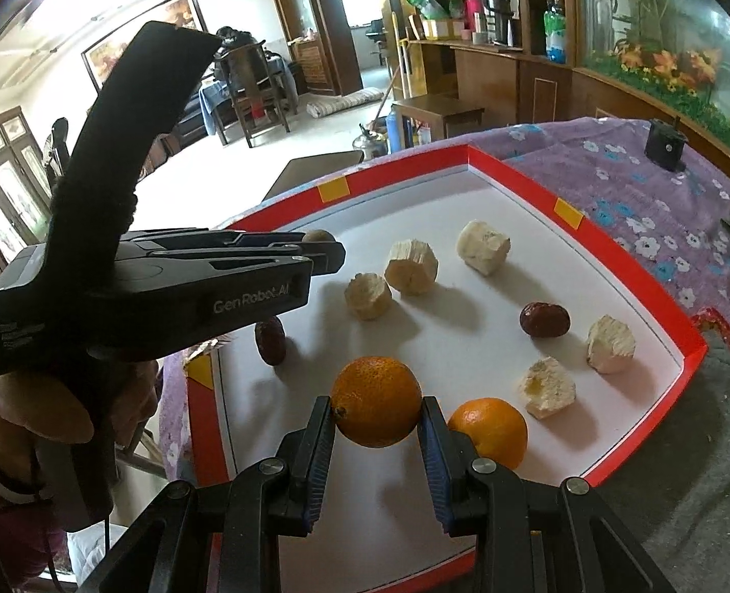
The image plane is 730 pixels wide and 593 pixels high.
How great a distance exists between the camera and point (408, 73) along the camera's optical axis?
1.672m

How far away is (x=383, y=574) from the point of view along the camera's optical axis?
0.300ft

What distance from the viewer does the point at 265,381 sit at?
0.536 ft

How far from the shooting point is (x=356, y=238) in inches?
9.07

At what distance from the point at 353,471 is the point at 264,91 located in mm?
3119

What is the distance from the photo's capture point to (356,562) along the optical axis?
9.7 cm

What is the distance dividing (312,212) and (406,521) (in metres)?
0.231

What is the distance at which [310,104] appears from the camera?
9.816 feet

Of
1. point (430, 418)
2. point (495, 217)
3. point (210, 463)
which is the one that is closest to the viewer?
point (430, 418)

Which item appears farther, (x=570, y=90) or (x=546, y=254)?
(x=570, y=90)

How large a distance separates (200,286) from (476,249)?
0.478ft

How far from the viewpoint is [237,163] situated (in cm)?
239.2

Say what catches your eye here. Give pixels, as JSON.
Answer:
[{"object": "tray", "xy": [695, 345]}]

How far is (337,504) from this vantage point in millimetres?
115

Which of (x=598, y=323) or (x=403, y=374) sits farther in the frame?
(x=598, y=323)

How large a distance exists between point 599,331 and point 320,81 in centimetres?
412.8

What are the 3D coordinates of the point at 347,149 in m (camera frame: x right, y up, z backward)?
(-0.123, 1.047, -2.064)

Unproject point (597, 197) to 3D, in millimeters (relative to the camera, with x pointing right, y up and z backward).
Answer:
(220, 101, -230)
